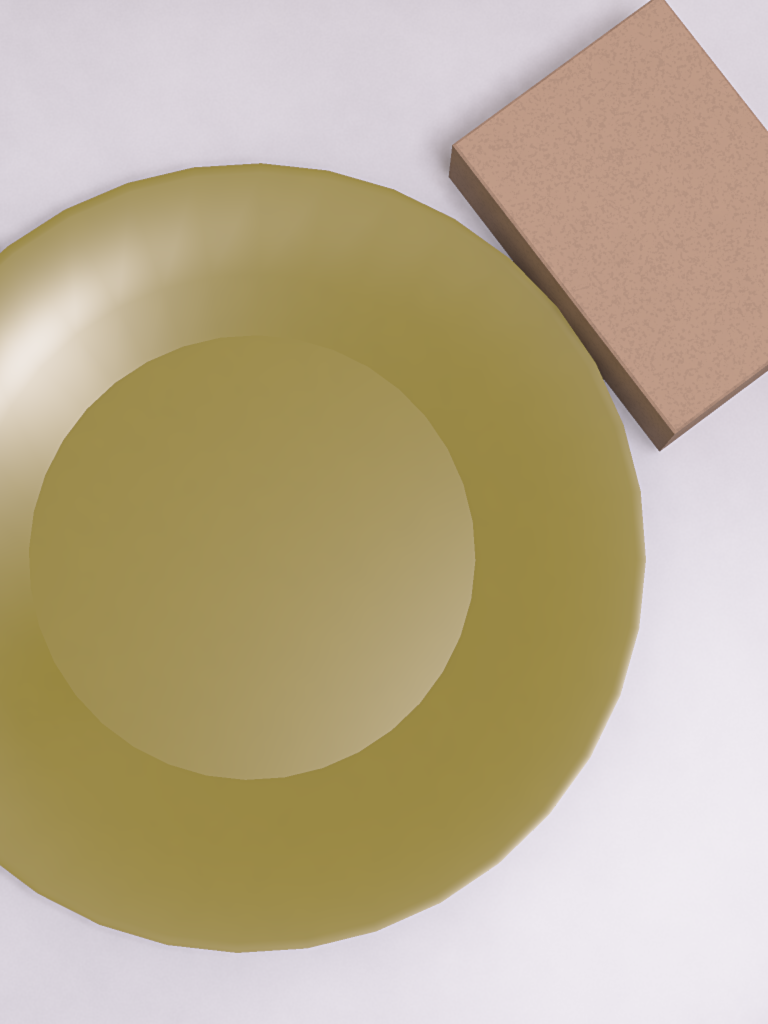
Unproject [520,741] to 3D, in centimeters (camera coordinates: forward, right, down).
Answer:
(69.5, 4.1, 6.9)

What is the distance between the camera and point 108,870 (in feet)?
2.26

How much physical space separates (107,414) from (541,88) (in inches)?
6.53

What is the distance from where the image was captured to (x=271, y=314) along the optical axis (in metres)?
0.72

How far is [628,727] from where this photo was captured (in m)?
0.71

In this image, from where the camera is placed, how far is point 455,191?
2.389ft

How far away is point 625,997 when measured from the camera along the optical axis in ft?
2.30

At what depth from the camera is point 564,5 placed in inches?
28.94

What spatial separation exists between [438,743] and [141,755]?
0.297ft

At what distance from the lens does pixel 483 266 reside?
70.7 centimetres

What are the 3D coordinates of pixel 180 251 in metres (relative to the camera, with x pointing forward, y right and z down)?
(0.713, -0.063, -0.080)

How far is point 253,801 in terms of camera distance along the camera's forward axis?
2.297 ft

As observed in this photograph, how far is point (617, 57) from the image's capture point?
27.29 inches

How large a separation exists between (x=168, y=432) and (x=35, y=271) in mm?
64

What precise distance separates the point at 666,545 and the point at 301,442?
117mm

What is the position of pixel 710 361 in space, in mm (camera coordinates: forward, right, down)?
(683, 96, -44)

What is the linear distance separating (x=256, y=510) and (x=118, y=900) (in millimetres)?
125

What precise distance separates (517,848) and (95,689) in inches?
5.42
